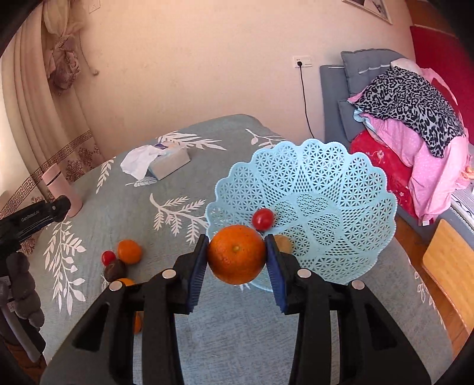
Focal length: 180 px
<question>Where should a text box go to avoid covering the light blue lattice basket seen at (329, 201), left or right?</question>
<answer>left</answer>
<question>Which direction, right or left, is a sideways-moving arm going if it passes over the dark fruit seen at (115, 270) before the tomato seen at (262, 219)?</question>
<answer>right</answer>
